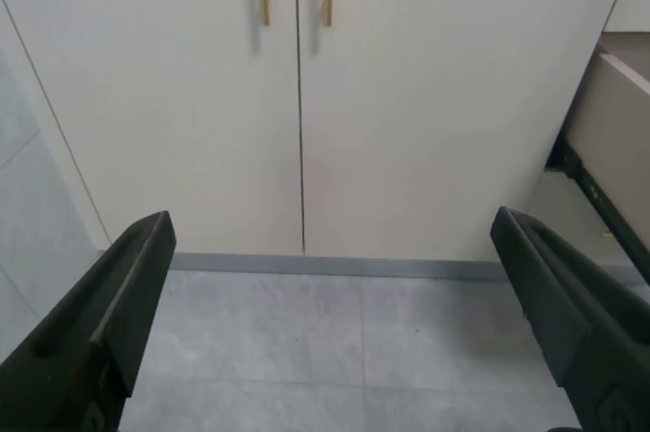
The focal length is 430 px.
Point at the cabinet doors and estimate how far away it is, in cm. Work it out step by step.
Location: (279, 118)
Edges: (60, 126), (299, 126)
Size in pixels = 299 - 60 = 239 px
Physical size ≈ 41.5 cm
Depth = focal length · physical size / size in pixels = 430 · 41.5 / 239 = 74.7 cm
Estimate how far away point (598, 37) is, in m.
0.586
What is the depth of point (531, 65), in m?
0.619
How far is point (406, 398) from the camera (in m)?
0.802
